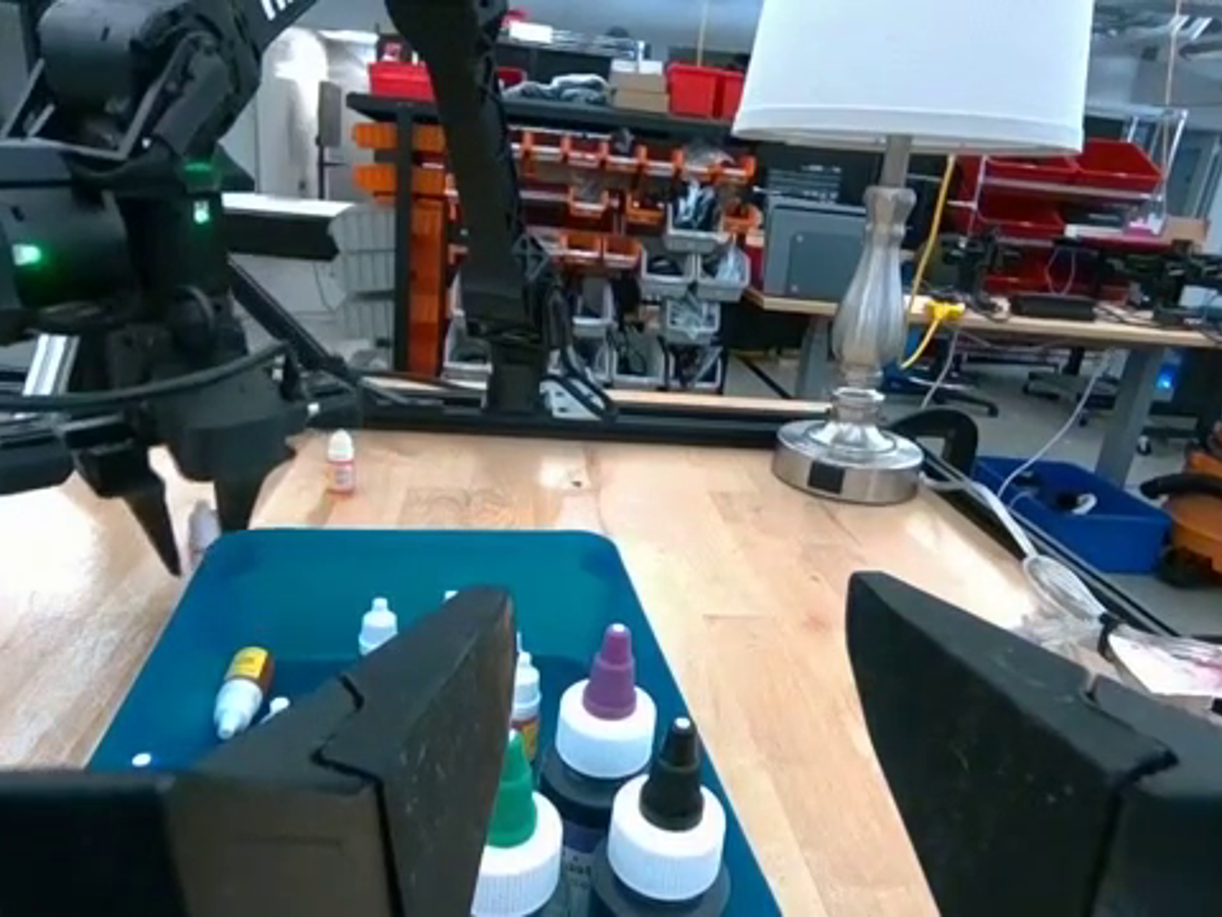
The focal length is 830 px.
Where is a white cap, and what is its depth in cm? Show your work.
Pixel: (665, 862)
Edges: (609, 831), (721, 851)
Span in the image = sqrt((721 - 609)**2 + (851 - 831)**2) = 114 px
Physical span ~ 2.7 cm
Depth = focal length * physical span / span in the image = 830 * 2.7 / 114 = 19.7 cm
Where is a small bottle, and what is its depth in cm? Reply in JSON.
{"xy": [248, 678], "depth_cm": 35.7}
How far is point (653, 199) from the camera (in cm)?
226.1
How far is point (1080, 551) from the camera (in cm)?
246.2
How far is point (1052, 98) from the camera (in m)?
0.532
